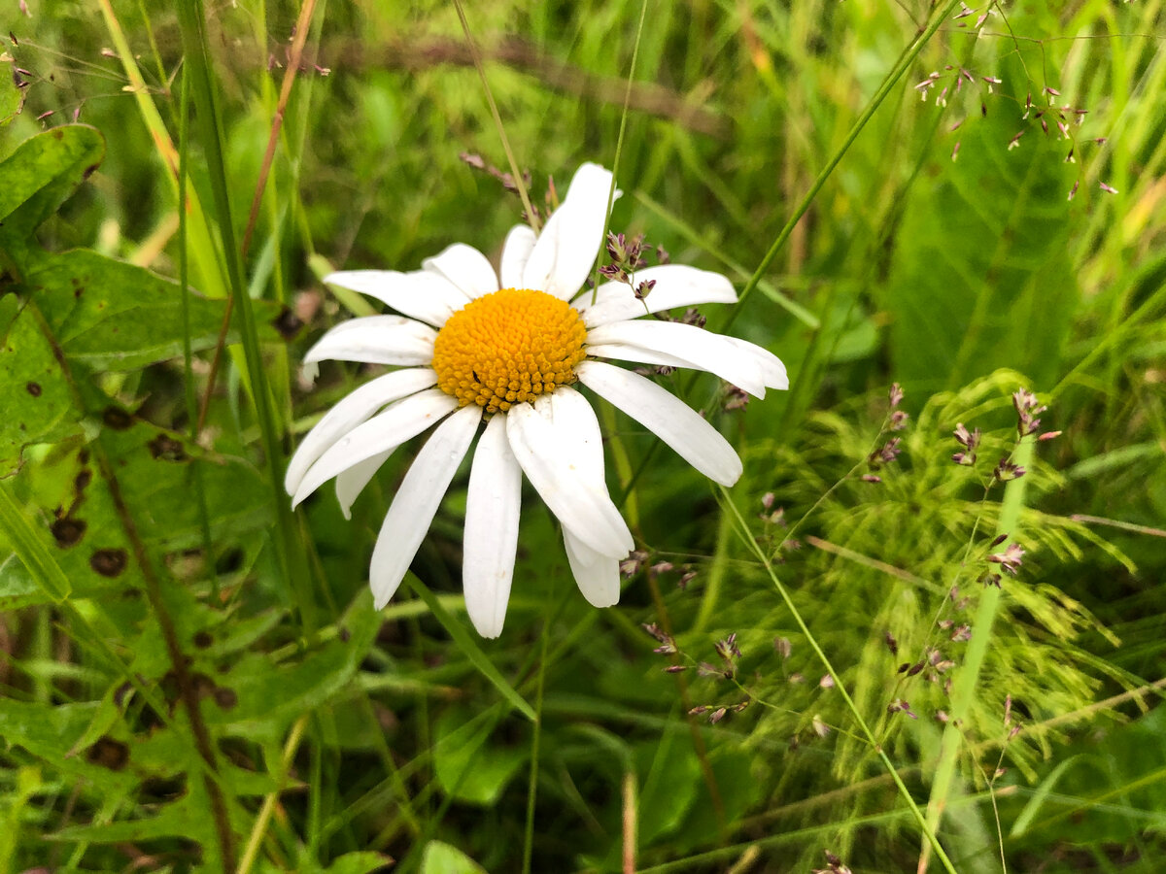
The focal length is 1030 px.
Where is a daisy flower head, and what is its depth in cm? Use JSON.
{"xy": [519, 395], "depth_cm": 11.0}
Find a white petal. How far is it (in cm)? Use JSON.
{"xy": [490, 529], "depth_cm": 10.4}
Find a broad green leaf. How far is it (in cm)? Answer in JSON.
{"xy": [984, 260], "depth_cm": 15.0}
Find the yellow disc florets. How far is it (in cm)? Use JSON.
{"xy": [508, 349], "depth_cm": 11.0}
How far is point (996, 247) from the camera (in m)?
0.148
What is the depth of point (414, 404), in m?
0.114
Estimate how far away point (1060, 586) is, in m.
0.138
